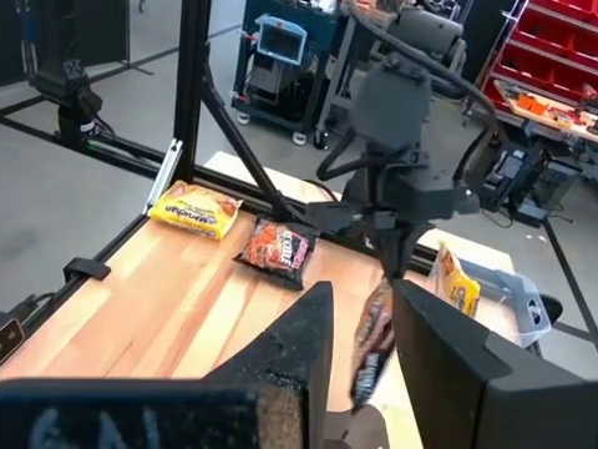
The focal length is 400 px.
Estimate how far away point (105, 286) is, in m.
0.588
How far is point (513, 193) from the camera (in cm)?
296.0
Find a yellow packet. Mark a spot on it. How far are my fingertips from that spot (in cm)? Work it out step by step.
Where the fingertips would meet: pixel (360, 295), depth ~ 10.9 cm
Yellow packet: pixel (191, 207), depth ~ 72.8 cm
Ahead = object depth - fingertip depth = 72.8 - 10.9 = 61.9 cm
Right of the fingertips ~ -24.7 cm
Down from the fingertips ~ -5.4 cm
Total distance = sqrt(ahead**2 + right**2 + down**2) = sqrt(61.9**2 + (-24.7)**2 + (-5.4)**2) = 66.9 cm
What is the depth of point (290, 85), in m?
2.961
